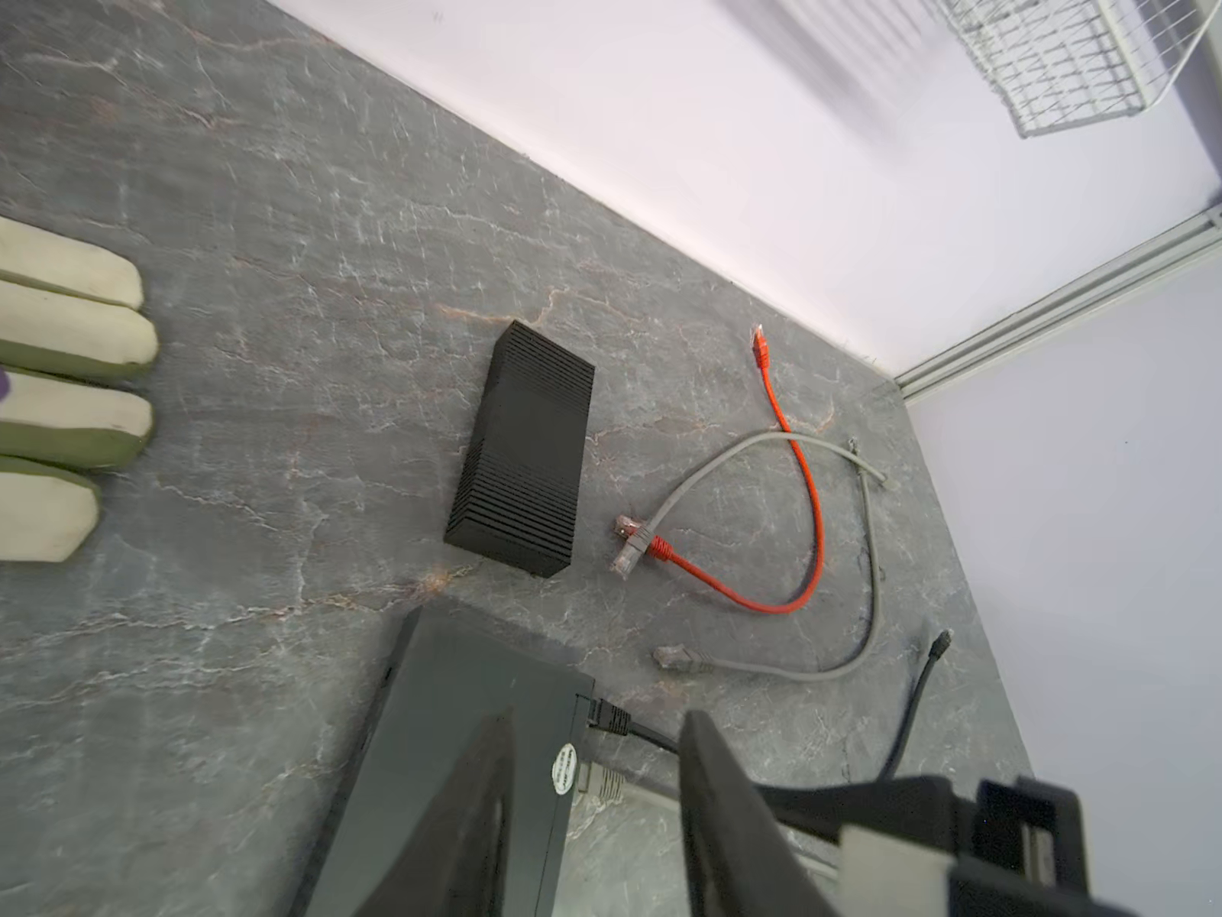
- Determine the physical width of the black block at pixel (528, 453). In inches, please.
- 2.8 inches
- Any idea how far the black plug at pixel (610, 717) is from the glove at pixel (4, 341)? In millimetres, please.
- 307 millimetres
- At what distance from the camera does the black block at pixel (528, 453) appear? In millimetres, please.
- 303 millimetres
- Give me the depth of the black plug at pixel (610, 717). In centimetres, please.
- 28.0 centimetres
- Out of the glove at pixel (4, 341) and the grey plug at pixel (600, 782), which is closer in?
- The glove
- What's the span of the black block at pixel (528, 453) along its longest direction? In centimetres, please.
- 14.1 centimetres
